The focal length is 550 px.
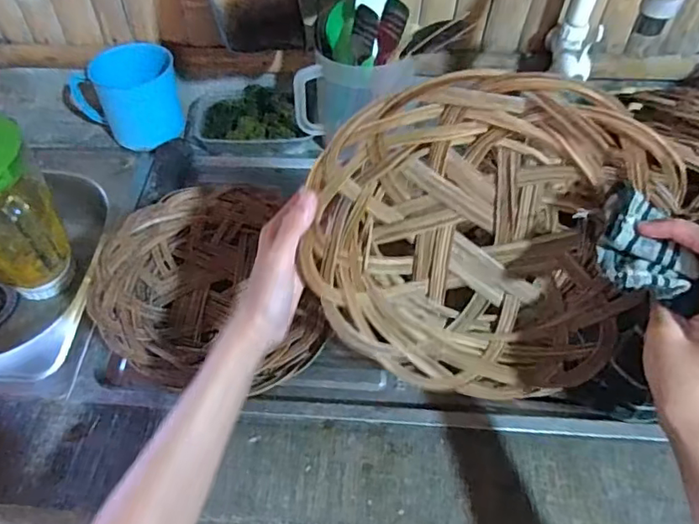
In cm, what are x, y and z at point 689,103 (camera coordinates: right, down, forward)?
(33.9, -15.9, 59.7)

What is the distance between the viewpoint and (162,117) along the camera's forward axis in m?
0.78

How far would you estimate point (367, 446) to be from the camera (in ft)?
1.70

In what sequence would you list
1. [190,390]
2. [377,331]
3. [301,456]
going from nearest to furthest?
[190,390] → [377,331] → [301,456]

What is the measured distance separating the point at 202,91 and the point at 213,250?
344 mm

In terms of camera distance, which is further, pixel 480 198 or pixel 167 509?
pixel 480 198

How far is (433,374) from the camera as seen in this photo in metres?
0.46

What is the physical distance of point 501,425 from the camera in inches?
21.16

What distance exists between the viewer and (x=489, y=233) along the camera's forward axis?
16.27 inches

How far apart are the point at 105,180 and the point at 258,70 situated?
0.895 ft

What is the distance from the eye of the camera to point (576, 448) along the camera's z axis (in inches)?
20.70

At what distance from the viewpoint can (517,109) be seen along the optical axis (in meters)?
0.35

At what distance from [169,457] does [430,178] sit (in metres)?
0.26

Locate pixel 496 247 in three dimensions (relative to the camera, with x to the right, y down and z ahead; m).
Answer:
(0.106, -0.010, 0.418)

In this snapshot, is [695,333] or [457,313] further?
[457,313]

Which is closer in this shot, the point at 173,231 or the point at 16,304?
the point at 173,231

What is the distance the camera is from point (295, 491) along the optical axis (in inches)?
19.09

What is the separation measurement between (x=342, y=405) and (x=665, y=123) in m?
0.43

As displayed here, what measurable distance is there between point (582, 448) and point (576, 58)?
17.78 inches

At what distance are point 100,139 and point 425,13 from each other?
497 millimetres

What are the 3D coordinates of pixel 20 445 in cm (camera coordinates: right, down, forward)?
(-31.5, 17.6, 49.4)

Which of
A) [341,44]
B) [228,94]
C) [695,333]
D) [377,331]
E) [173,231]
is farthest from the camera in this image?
[228,94]

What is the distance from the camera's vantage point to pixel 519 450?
52.0 centimetres
